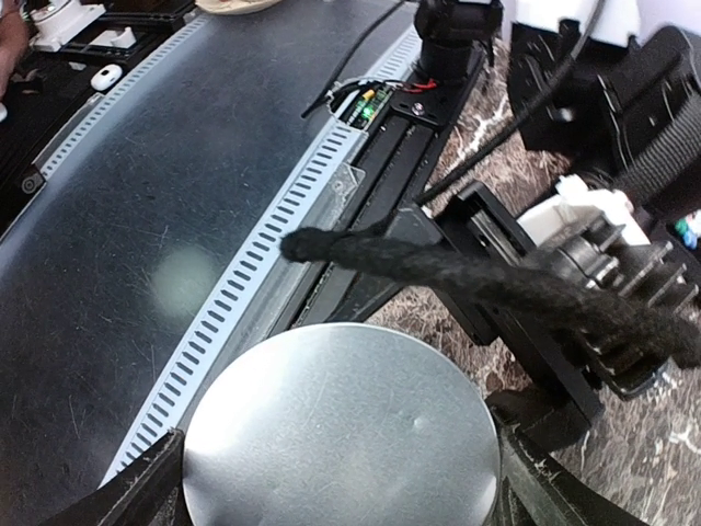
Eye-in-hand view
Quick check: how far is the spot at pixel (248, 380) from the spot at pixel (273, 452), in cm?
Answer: roughly 1.9 centimeters
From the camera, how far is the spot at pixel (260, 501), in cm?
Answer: roughly 7.8 centimeters
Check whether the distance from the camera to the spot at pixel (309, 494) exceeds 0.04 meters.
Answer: yep
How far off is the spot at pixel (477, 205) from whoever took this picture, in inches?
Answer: roughly 5.5 inches
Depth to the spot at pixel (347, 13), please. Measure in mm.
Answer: roughly 512 millimeters
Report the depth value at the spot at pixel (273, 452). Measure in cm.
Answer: roughly 8.3 centimeters
